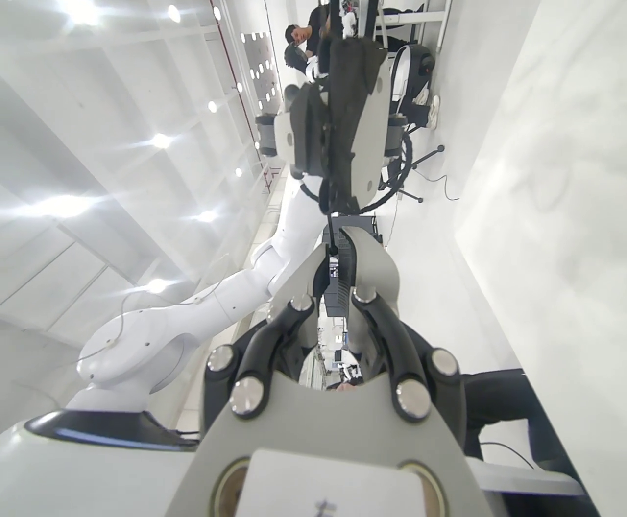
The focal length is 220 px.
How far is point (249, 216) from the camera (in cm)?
552.4
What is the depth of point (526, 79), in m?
0.23
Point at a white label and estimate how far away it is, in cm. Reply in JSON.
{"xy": [284, 485], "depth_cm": 4.5}
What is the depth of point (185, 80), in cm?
407.2
